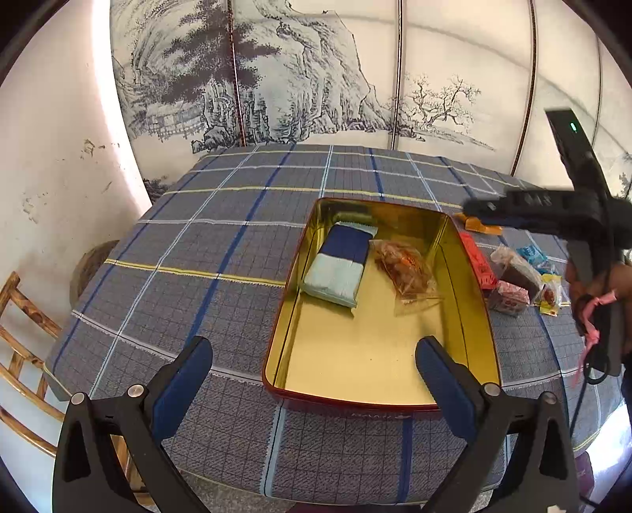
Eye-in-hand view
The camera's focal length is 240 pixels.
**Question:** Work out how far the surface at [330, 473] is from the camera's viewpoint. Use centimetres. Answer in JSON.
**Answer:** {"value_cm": 13.2}

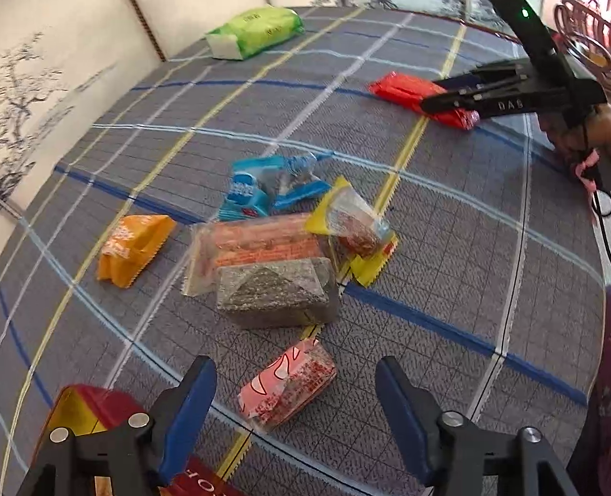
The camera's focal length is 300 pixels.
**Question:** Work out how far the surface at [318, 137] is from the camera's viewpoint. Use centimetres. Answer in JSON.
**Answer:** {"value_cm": 25.2}

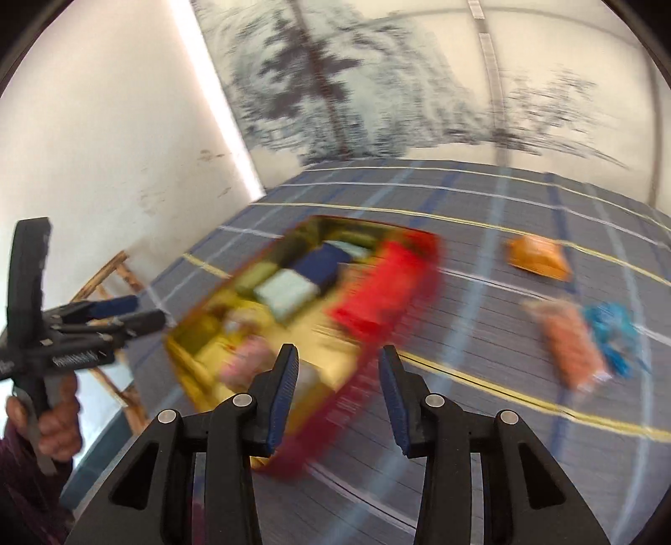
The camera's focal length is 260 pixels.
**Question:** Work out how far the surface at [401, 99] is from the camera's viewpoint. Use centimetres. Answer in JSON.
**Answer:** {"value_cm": 56.3}

